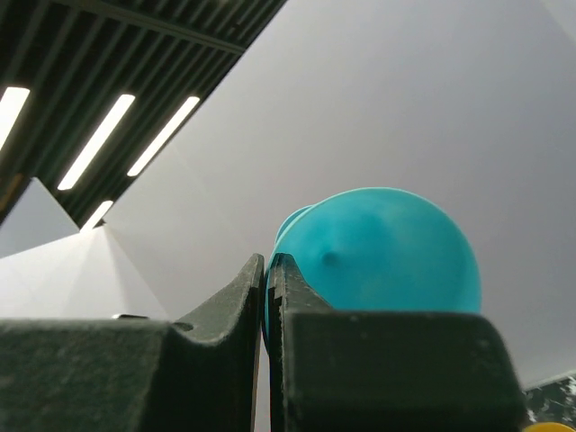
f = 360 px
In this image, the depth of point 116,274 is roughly 108 cm.
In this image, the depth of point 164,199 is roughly 106 cm.
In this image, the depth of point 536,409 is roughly 67 cm.
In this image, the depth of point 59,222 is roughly 118 cm.
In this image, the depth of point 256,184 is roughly 93 cm.
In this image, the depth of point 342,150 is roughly 81 cm.
